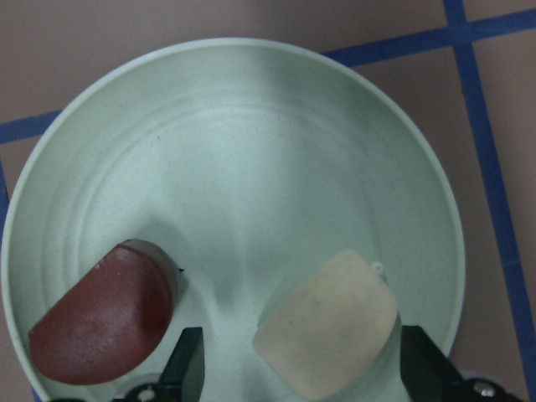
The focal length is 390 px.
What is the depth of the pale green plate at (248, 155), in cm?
17.0
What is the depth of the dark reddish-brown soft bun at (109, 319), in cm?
15.4
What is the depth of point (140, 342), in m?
0.154
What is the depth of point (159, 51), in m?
0.165
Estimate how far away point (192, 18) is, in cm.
19.0
